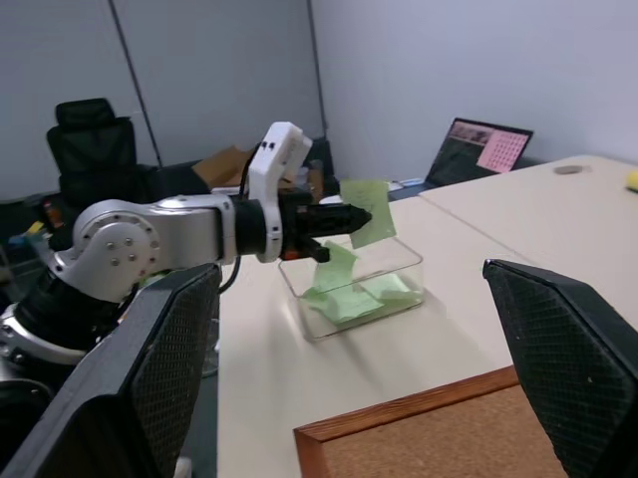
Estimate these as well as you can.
Between point (80, 261) and point (151, 371), the one more in the foreground is point (151, 371).
The scene depth at point (237, 369) is 38 cm.
Point (107, 214) sits 26 cm from the camera.
Point (593, 420) appears at a camera distance of 6 cm.
